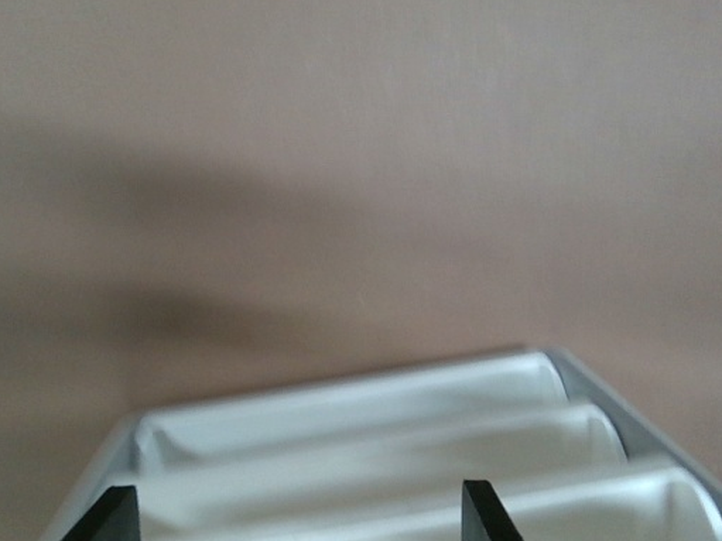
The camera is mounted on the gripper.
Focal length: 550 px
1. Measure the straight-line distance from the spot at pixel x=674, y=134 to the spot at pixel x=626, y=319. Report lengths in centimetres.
11.6 centimetres
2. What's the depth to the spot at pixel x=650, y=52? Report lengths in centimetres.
31.7 centimetres
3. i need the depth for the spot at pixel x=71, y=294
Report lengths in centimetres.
31.8 centimetres
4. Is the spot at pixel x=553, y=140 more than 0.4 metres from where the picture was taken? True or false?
false
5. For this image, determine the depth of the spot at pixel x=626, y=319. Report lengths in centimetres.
35.9 centimetres
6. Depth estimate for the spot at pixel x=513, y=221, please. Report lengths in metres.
0.335 metres
